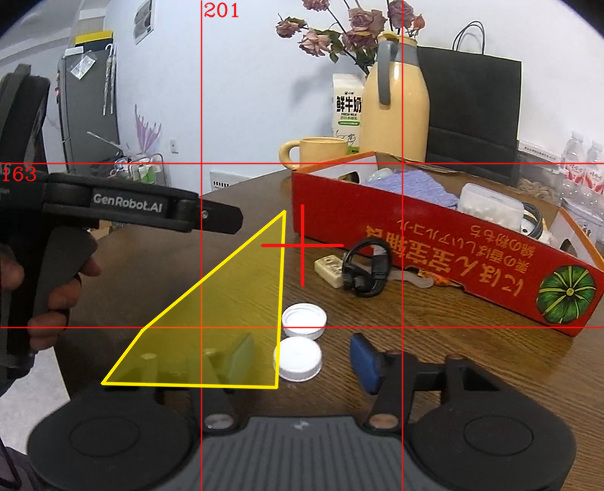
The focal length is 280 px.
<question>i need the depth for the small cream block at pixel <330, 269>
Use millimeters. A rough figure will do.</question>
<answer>236mm</answer>
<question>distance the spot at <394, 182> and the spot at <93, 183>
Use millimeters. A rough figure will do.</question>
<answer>325mm</answer>
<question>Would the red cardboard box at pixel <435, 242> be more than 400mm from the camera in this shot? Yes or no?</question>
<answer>no</answer>
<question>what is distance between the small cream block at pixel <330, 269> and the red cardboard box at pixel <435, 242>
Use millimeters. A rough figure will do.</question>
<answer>93mm</answer>
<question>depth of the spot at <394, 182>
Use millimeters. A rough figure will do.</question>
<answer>332mm</answer>
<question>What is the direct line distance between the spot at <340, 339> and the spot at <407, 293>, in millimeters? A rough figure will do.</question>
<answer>80mm</answer>
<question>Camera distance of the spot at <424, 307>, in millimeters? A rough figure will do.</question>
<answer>213mm</answer>
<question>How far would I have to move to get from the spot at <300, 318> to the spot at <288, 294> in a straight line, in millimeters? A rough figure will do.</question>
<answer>42mm</answer>
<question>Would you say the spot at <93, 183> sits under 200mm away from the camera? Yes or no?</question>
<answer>yes</answer>
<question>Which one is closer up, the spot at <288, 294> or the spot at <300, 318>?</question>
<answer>the spot at <300, 318></answer>
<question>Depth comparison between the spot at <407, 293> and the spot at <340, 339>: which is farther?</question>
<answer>the spot at <407, 293></answer>
